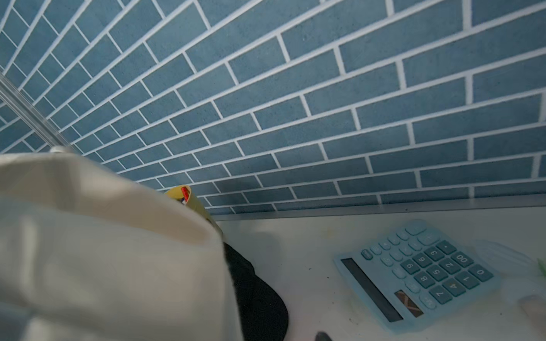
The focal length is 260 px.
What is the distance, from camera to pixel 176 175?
2.103 feet

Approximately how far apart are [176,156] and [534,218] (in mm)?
603

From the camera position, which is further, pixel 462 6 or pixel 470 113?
pixel 470 113

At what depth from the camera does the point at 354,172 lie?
1.533 ft

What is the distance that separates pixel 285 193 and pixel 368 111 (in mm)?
227

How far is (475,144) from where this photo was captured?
376 millimetres

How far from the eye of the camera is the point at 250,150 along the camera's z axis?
51.0cm

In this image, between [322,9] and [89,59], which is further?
[89,59]

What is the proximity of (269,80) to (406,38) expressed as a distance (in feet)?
0.58

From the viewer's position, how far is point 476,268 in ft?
1.05

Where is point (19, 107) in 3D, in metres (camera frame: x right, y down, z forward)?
(-0.688, -0.159, 0.647)

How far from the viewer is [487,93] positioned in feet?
1.11

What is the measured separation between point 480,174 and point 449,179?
0.113 feet

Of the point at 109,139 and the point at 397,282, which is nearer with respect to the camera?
the point at 397,282

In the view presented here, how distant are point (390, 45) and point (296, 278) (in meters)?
0.33

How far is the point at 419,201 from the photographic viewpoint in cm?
45.9

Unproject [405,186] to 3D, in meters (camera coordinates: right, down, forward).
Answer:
(0.213, 0.027, 0.451)

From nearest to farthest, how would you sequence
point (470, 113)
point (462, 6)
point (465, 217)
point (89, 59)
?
1. point (462, 6)
2. point (470, 113)
3. point (465, 217)
4. point (89, 59)

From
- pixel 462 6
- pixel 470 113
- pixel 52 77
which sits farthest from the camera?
pixel 52 77

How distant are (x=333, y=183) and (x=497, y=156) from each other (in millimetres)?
220

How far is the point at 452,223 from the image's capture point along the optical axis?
1.277 ft

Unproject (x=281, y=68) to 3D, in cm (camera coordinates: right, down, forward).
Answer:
(1.0, -13.6, 39.3)

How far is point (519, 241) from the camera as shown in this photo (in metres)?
0.34
